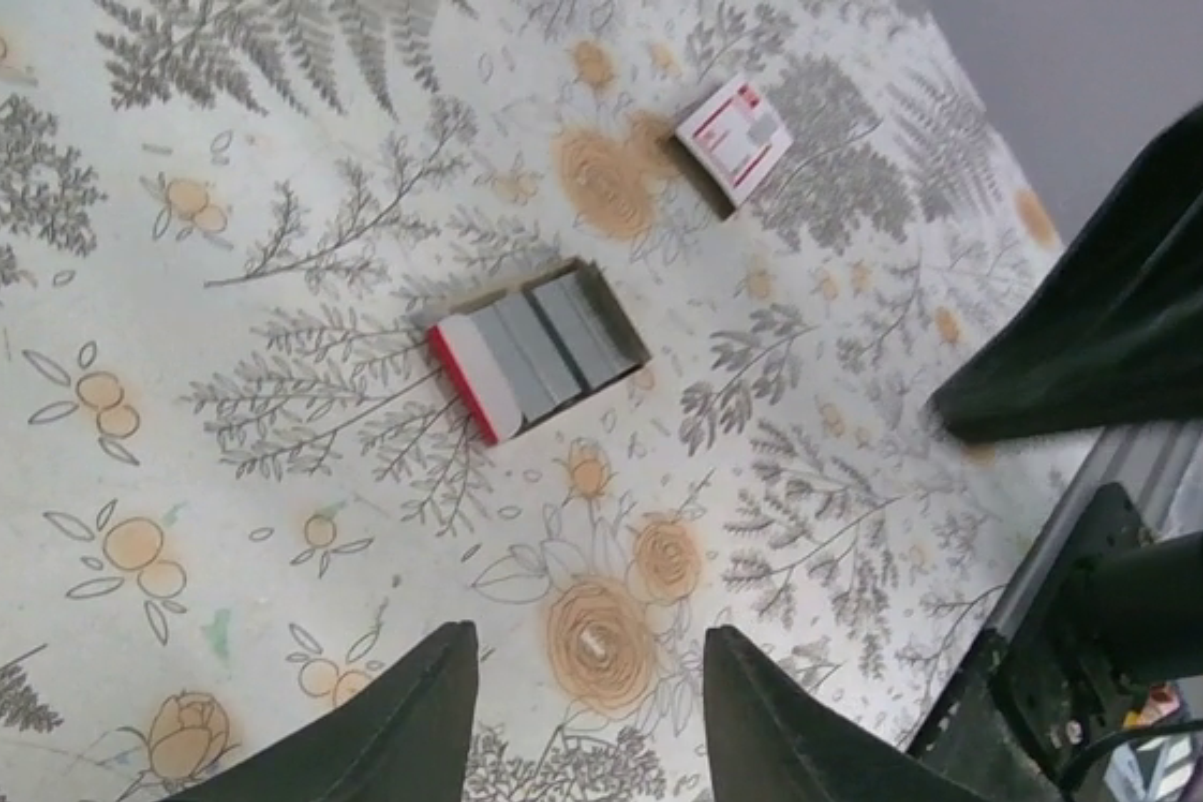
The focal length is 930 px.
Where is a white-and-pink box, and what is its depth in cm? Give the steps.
Position in the image: (732, 140)
Endpoints: (706, 97), (766, 175)
Size in pixels = sqrt((766 - 706)^2 + (175 - 97)^2) = 98 px
Real size: about 4.0 cm
Distance from the camera = focal length * real size / size in pixels = 930 * 4.0 / 98 = 38.0 cm
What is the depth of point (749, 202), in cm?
38.8
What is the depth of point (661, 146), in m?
0.36
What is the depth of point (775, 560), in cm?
32.9
